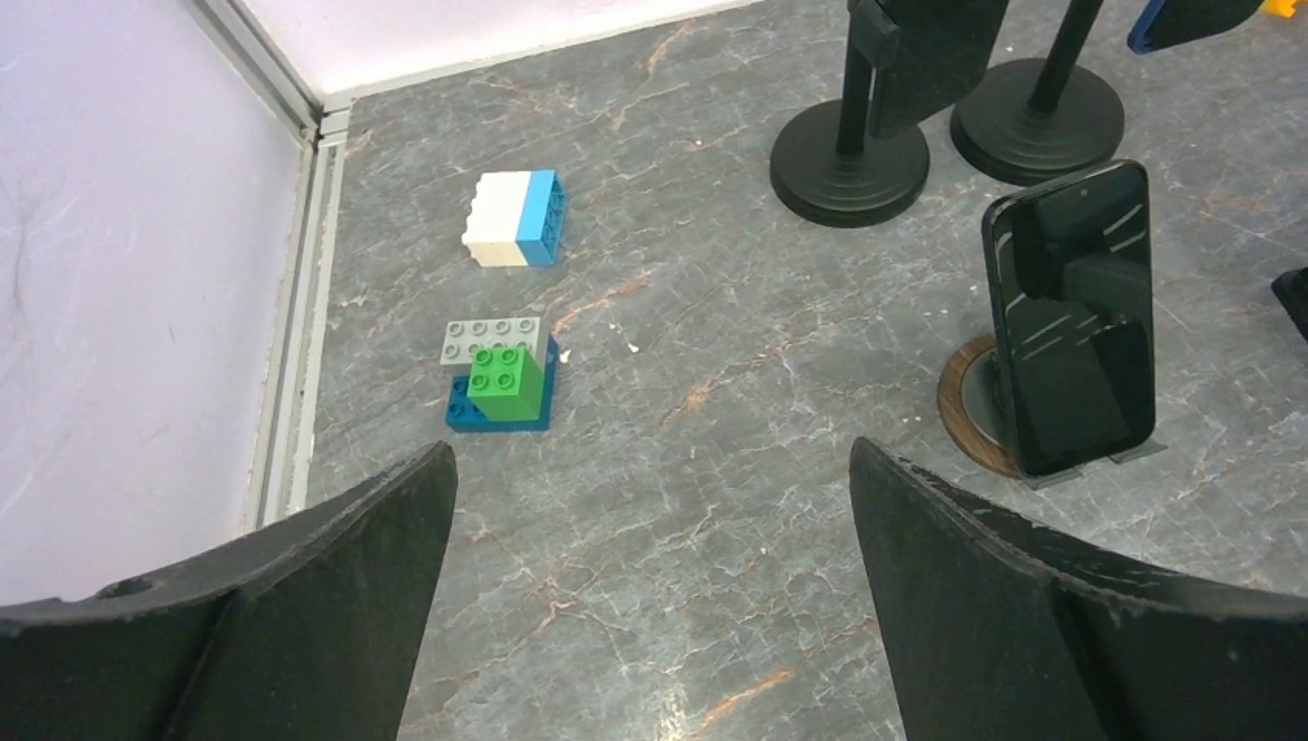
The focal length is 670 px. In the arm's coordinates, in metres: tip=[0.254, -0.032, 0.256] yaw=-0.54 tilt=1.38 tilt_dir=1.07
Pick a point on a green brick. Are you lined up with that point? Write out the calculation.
Green brick: at (506, 378)
Going straight down, the gripper lands at: (733, 616)
Gap right in the picture ≈ -0.121 m
Gap up in the picture ≈ 0.127 m
Picture right, in the arm's axes = (cos(yaw), sin(yaw)) = (cos(-0.54), sin(-0.54)) = (0.858, -0.514)
Picture up, in the arm's axes = (-sin(yaw), cos(yaw)) = (0.514, 0.858)
Move = gap right × picture right + gap up × picture up = -0.121 × (0.858, -0.514) + 0.127 × (0.514, 0.858) = (-0.039, 0.171) m
Goal = tip + move = (0.254, -0.032) + (-0.039, 0.171) = (0.215, 0.139) m
Distance to move = √((-0.039)² + 0.171²) = 0.175 m
Lined up (within 0.02 m)? 0.175 ≥ 0.02, so no
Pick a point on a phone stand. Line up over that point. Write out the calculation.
Phone stand: at (1037, 124)
Going straight down, the gripper lands at: (733, 616)
Gap right in the picture ≈ 0.229 m
Gap up in the picture ≈ 0.313 m
Picture right, in the arm's axes = (cos(yaw), sin(yaw)) = (cos(-0.54), sin(-0.54)) = (0.858, -0.514)
Picture up, in the arm's axes = (-sin(yaw), cos(yaw)) = (0.514, 0.858)
Move = gap right × picture right + gap up × picture up = 0.229 × (0.858, -0.514) + 0.313 × (0.514, 0.858) = (0.357, 0.151) m
Goal = tip + move = (0.254, -0.032) + (0.357, 0.151) = (0.611, 0.119) m
Distance to move = √(0.357² + 0.151²) = 0.388 m
Already lined up (within 0.02 m)? 0.388 ≥ 0.02, so no
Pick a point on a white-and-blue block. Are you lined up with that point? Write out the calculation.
White-and-blue block: at (515, 216)
Going straight down, the gripper lands at: (733, 616)
Gap right in the picture ≈ -0.139 m
Gap up in the picture ≈ 0.270 m
Picture right, in the arm's axes = (cos(yaw), sin(yaw)) = (cos(-0.54), sin(-0.54)) = (0.858, -0.514)
Picture up, in the arm's axes = (-sin(yaw), cos(yaw)) = (0.514, 0.858)
Move = gap right × picture right + gap up × picture up = -0.139 × (0.858, -0.514) + 0.270 × (0.514, 0.858) = (0.020, 0.303) m
Goal = tip + move = (0.254, -0.032) + (0.020, 0.303) = (0.274, 0.271) m
Distance to move = √(0.020² + 0.303²) = 0.304 m
Lined up (within 0.02 m)? 0.304 ≥ 0.02, so no
